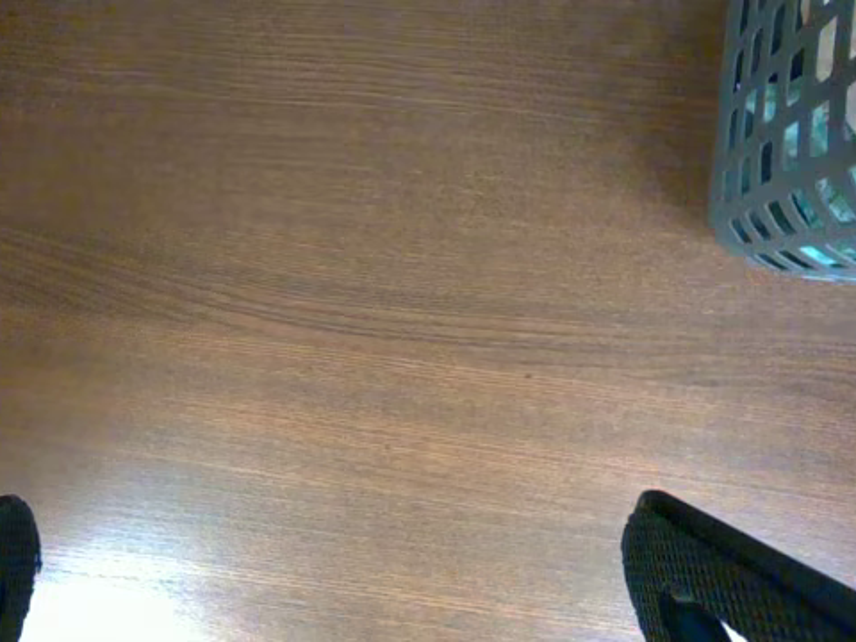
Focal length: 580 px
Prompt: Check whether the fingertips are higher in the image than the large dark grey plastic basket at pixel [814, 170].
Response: No.

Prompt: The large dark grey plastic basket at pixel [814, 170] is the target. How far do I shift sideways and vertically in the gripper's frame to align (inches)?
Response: You'd move 8 inches right and 1 inch up.

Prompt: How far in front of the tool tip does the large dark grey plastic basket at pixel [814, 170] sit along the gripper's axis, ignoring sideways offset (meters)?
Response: That'd be 0.18 meters.

